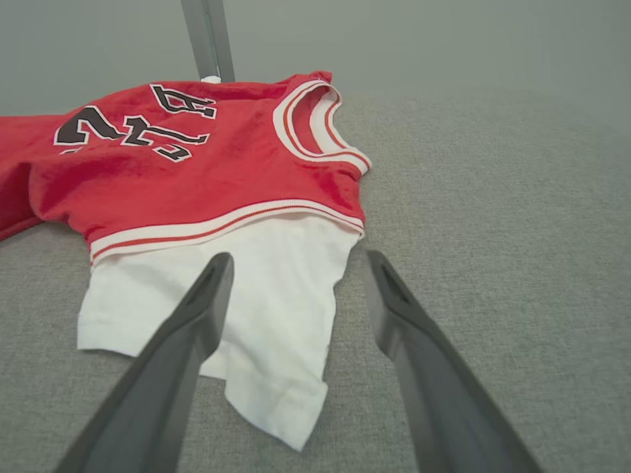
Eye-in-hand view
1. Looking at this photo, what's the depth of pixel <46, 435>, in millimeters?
125
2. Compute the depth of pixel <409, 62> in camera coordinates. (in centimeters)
60.7
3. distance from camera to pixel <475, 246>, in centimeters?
20.2
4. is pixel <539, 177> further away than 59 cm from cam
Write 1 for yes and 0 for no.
0
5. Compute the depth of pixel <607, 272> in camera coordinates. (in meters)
0.194
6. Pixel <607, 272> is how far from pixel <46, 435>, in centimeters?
29.6
